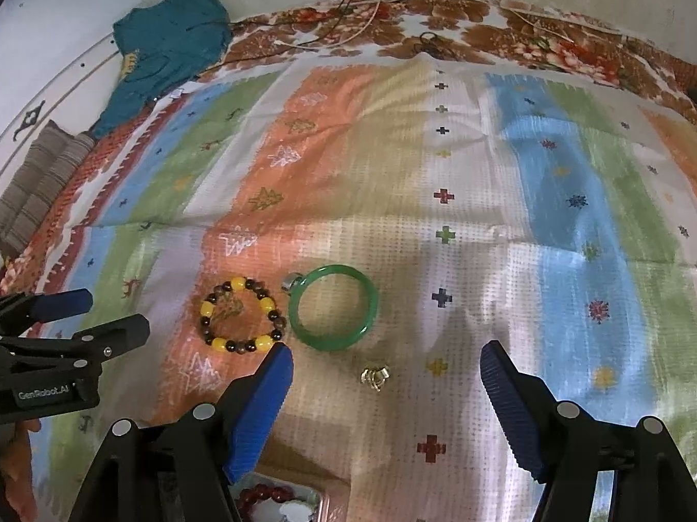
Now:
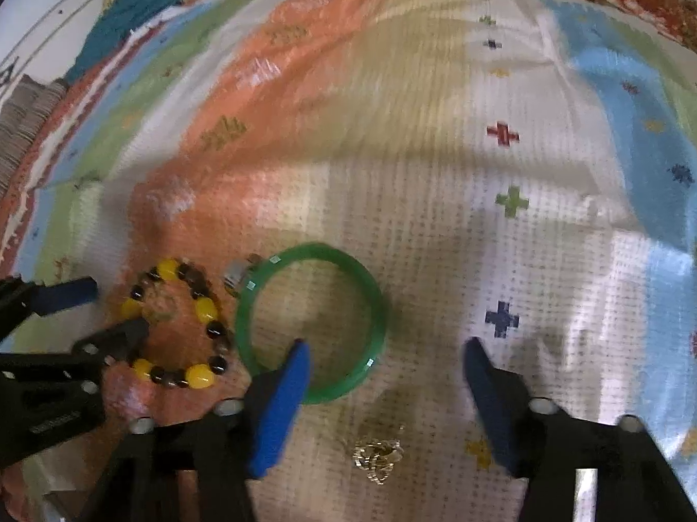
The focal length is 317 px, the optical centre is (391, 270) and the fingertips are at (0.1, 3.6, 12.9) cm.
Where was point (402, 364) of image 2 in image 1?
[387, 325]
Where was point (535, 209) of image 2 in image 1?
[460, 237]
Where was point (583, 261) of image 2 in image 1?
[489, 262]
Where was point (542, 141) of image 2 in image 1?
[470, 197]
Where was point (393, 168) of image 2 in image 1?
[378, 221]
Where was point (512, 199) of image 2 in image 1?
[445, 233]
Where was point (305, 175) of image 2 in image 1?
[328, 227]
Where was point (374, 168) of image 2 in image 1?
[367, 222]
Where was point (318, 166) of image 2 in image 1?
[336, 221]
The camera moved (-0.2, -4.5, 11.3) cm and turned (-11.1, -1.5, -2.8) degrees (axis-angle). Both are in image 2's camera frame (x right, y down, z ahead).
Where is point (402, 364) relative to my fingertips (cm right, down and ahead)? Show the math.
Match in image 1: (387, 325)
Lens distortion: small
Corrected for the turn = (387, 325) rotated by (11.1, 1.5, 2.8) degrees = (394, 263)
Shift in y = 263 - 364 = -101 px
Pixels from centre = 263 - 270 = -7 px
Depth = (focal length * move down - pixels from centre * move ahead) / shift = (317 * (-4.5) - (-7) * 11.3) / (-101) = (-1426.5 - (-79.1)) / (-101) = -1347.4 / (-101) = 13.3 cm
Right of the camera = (x - centre x) * depth / focal length = (402 - 391) * 13.3 / 317 = 0.5 cm
Down from the camera = (y - centre y) * depth / focal length = (364 - 270) * 13.3 / 317 = 3.9 cm
From the fingertips = (right, down, depth) - fingertips = (0.5, 3.9, 13.3) - (0.1, 3.6, 12.9) = (0.4, 0.3, 0.4) cm
Between the fingers? yes
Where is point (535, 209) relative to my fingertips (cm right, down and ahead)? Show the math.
Match in image 1: (460, 237)
Lens distortion: too large to triangulate
Depth by eye ~ 14.1 cm
Right of the camera ~ 7.0 cm
Down from the camera ~ -3.0 cm
From the fingertips = (right, down, depth) - fingertips = (7.0, -3.0, 14.1) - (0.1, 3.6, 12.9) = (6.9, -6.6, 1.2) cm
Between the fingers? no
